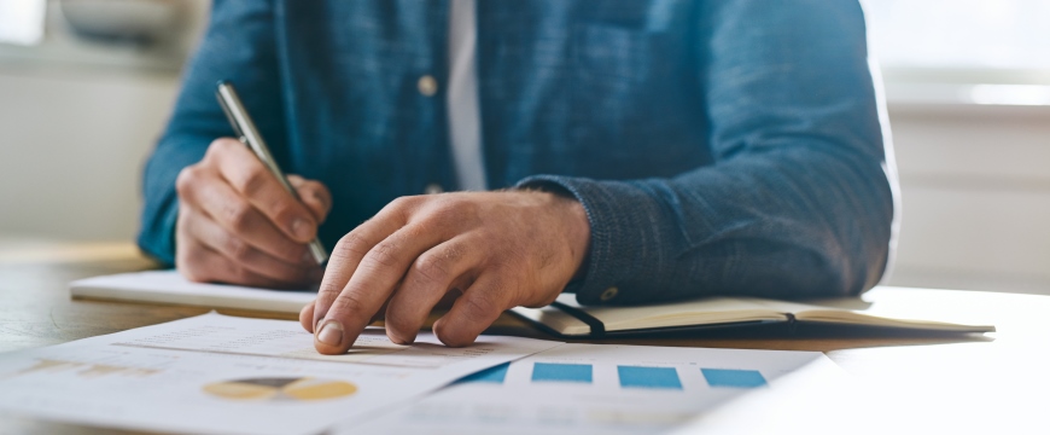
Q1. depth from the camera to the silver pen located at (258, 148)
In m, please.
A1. approximately 0.776 m

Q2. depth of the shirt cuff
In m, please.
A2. approximately 0.656 m

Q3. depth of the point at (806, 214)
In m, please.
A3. approximately 0.738 m

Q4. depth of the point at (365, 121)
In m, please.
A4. approximately 0.982 m

